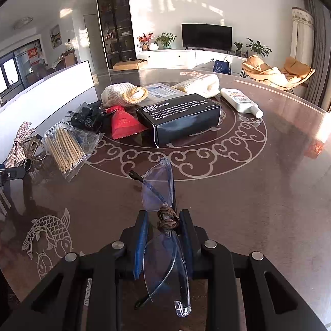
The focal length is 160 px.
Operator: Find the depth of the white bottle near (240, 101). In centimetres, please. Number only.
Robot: 24.8
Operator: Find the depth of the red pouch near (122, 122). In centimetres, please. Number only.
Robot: 18.0
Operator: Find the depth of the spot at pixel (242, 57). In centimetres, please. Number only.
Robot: 193.1
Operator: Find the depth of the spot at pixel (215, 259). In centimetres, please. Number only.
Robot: 6.1
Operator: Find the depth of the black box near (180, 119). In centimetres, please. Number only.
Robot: 17.3
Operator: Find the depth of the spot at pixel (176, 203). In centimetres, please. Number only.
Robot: 13.6
